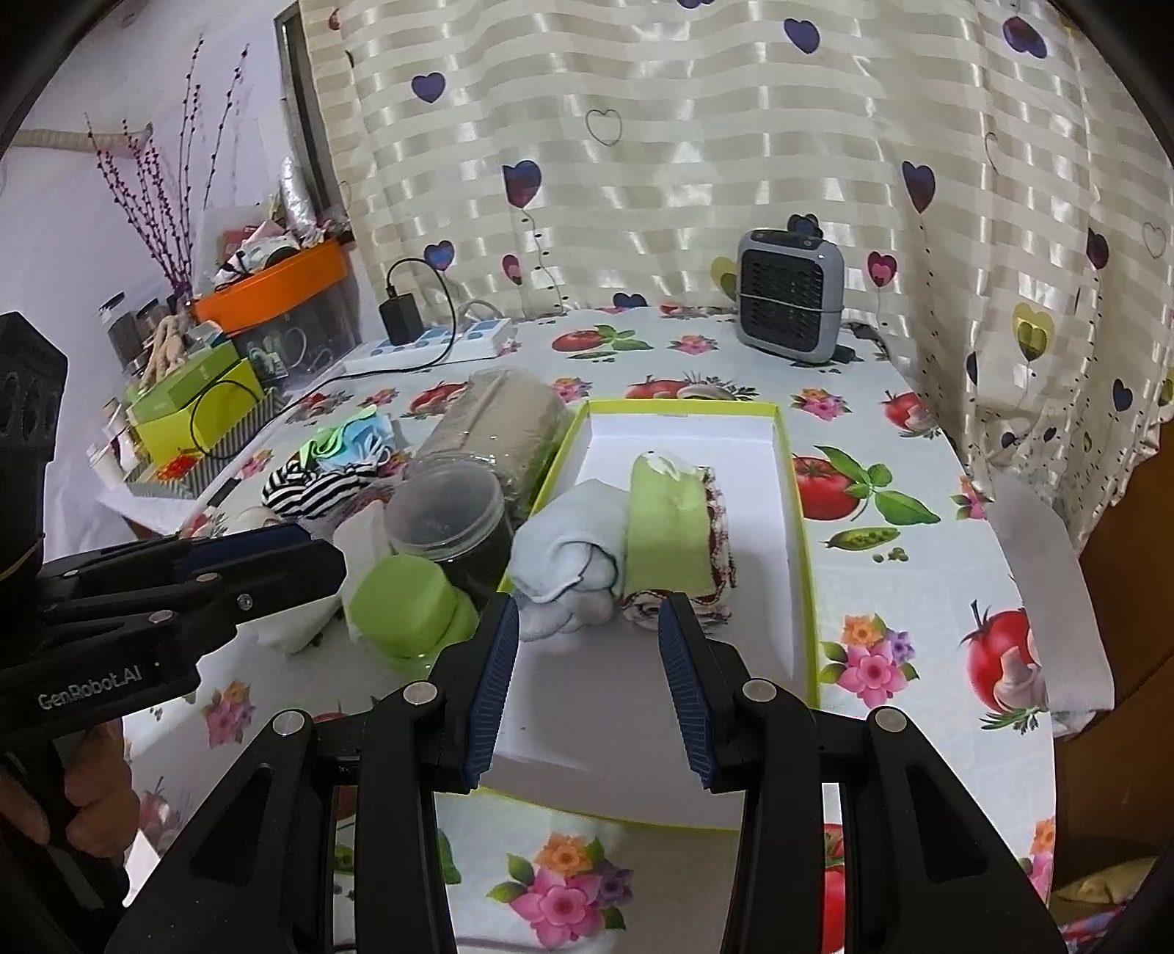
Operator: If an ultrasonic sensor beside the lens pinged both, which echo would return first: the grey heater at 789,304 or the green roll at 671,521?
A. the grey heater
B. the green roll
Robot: B
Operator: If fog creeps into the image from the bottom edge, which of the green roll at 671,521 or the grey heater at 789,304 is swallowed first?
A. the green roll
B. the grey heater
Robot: A
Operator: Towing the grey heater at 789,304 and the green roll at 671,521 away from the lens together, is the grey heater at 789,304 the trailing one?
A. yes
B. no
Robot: B
